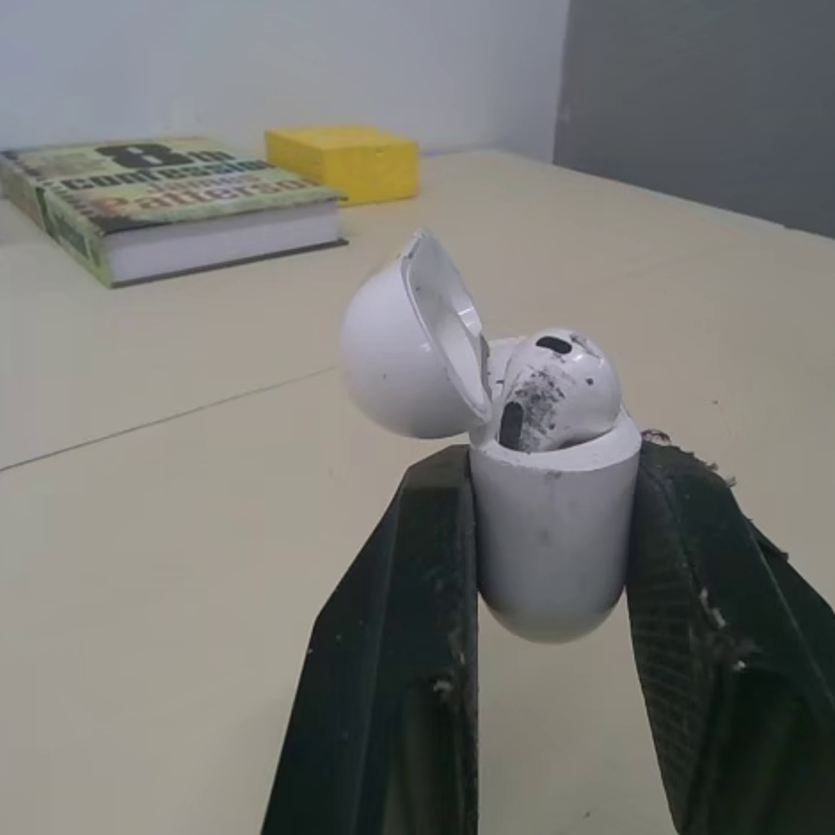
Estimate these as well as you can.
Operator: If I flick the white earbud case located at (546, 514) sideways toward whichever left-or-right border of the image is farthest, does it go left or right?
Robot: left
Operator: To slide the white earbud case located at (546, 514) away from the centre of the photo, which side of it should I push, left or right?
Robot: left
